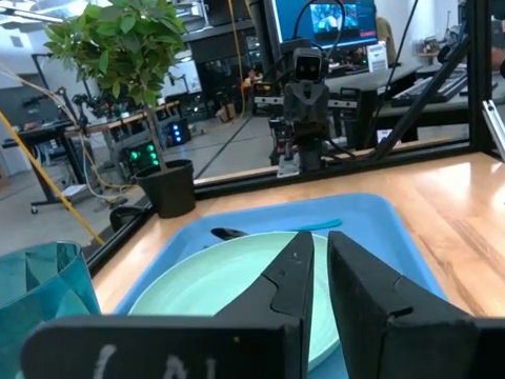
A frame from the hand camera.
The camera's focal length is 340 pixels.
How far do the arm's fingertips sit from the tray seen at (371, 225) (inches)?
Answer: 16.3 inches
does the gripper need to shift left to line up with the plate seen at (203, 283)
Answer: yes
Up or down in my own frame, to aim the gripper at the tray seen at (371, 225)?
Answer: down
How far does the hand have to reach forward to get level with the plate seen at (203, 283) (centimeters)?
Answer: 26.6 centimeters
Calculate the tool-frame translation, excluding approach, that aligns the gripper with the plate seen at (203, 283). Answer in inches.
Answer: 4.5 inches left, 7.8 inches down
